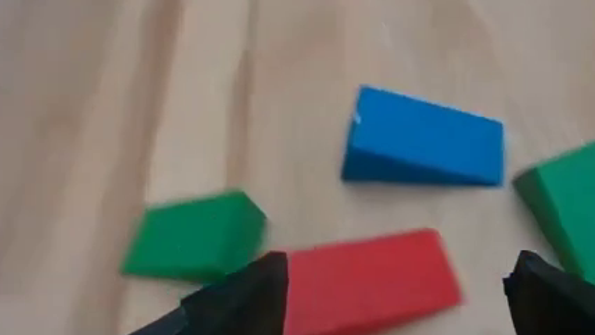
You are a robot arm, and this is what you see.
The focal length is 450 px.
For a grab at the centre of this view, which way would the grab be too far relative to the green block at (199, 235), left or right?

right

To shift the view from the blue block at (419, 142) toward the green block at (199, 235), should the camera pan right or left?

left

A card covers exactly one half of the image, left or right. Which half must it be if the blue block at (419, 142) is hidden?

right

